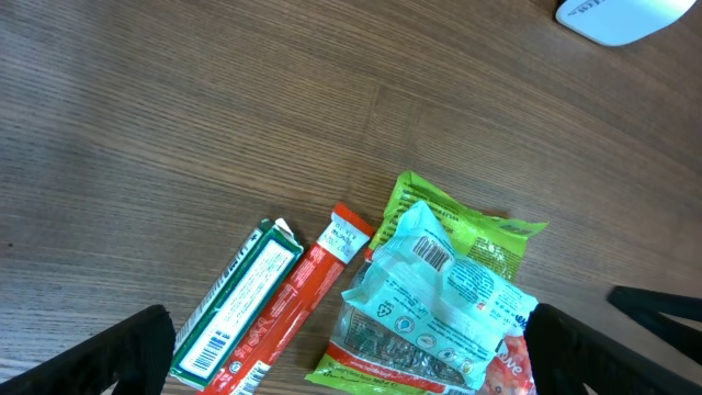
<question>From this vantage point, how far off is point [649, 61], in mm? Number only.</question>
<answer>350</answer>
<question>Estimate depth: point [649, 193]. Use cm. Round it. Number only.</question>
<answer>36</answer>
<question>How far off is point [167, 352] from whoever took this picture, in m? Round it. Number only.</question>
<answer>0.09</answer>
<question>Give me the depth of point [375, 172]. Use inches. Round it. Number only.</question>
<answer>10</answer>
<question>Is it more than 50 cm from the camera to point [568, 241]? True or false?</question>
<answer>false</answer>
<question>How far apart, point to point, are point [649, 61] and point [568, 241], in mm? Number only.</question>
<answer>201</answer>
